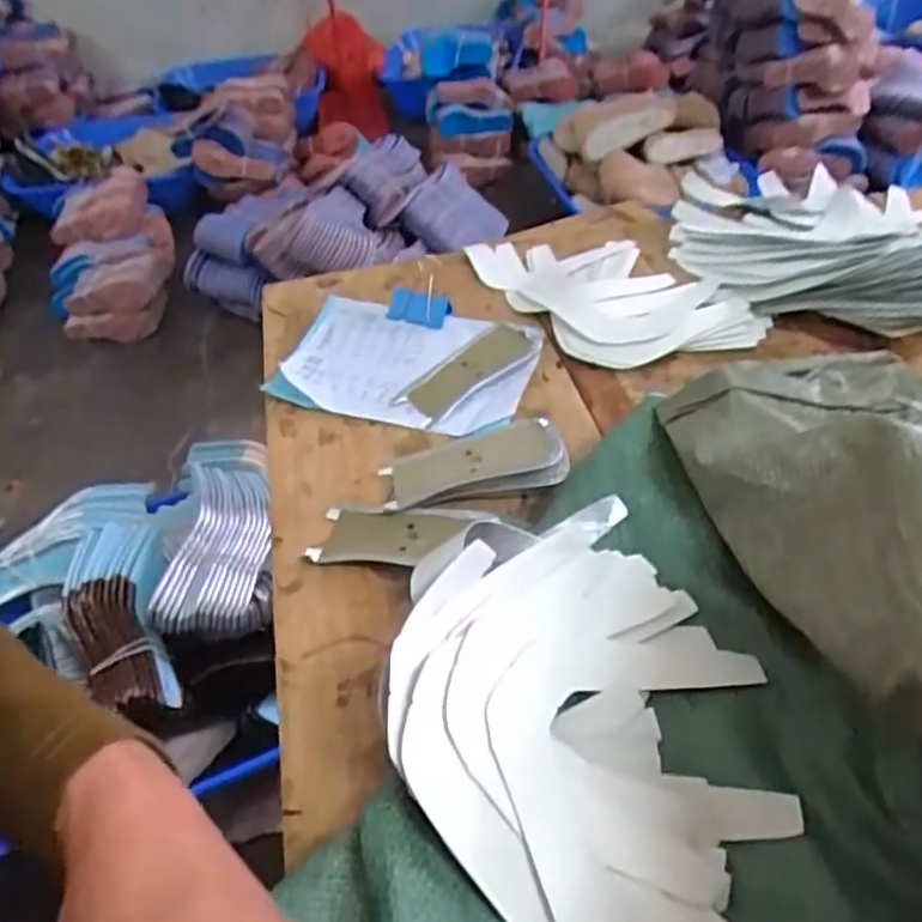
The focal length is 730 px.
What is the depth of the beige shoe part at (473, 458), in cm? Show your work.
Edges: (386, 503), (564, 444)
Physical span ≈ 12.1 cm
Span in the image = sqrt((564 - 386)^2 + (503 - 444)^2) = 188 px
Distance from the camera = focal length * physical span / span in the image = 730 * 12.1 / 188 = 47.0 cm
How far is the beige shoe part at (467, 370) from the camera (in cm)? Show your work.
Edges: (416, 410), (535, 329)
Physical span ≈ 11.0 cm
Span in the image = sqrt((535 - 416)^2 + (410 - 329)^2) = 144 px
Distance from the camera = focal length * physical span / span in the image = 730 * 11.0 / 144 = 55.8 cm
